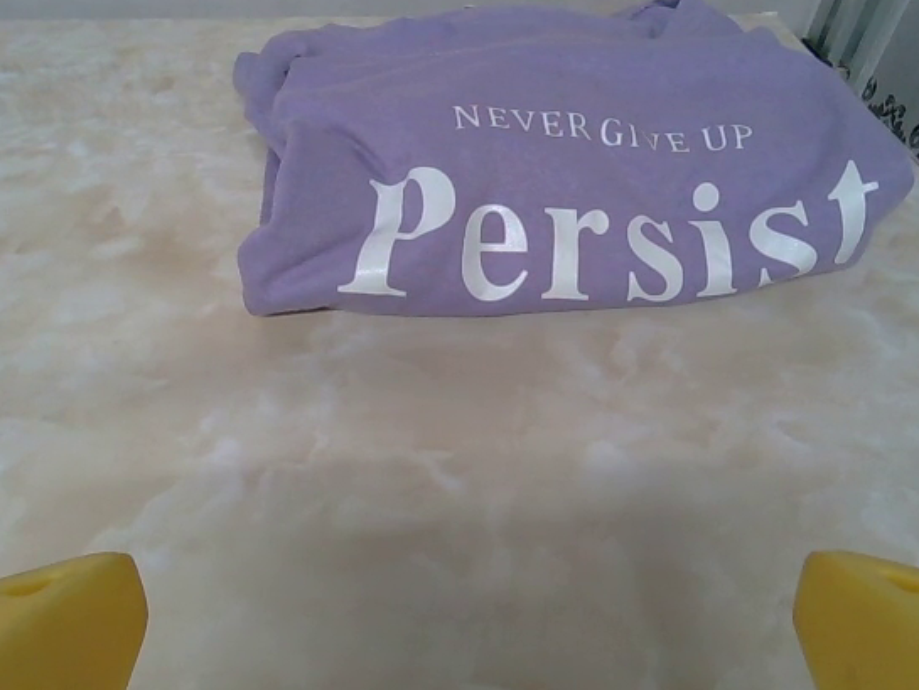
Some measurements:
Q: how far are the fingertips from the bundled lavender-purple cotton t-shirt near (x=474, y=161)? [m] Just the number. 0.162
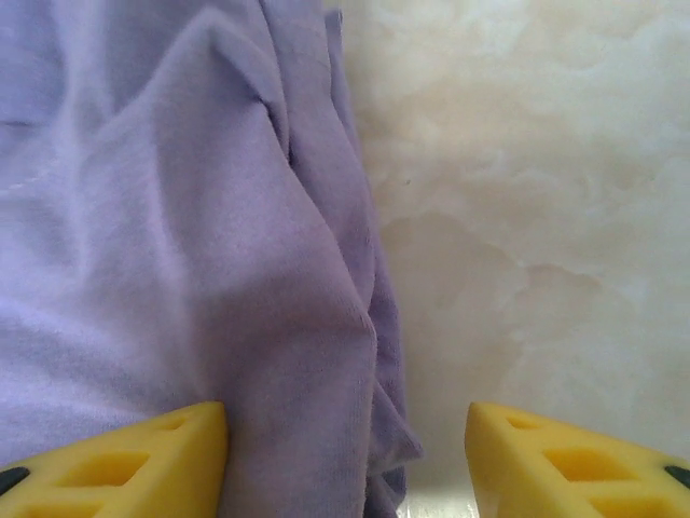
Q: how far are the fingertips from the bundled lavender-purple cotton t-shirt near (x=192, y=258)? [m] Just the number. 0.050
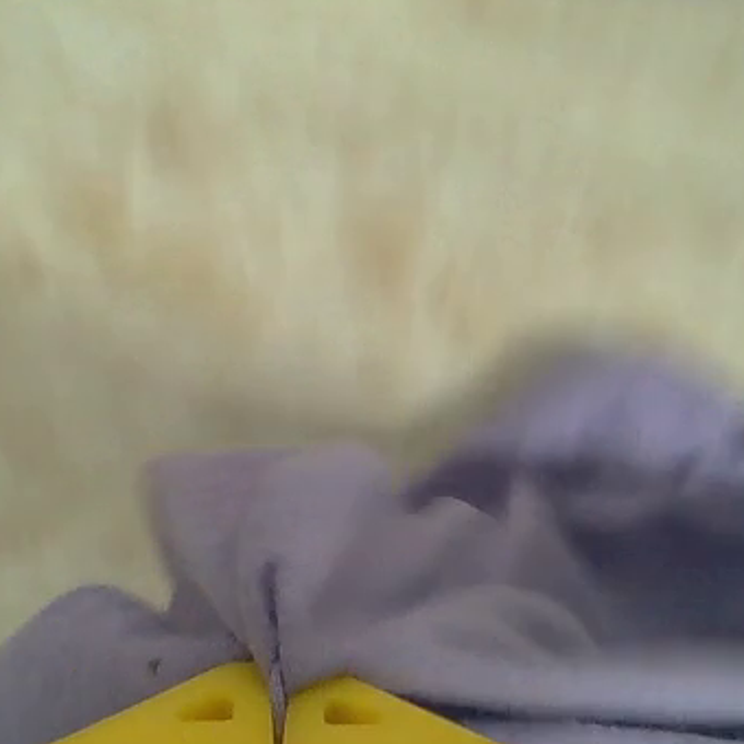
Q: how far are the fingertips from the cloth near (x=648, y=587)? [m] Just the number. 0.256
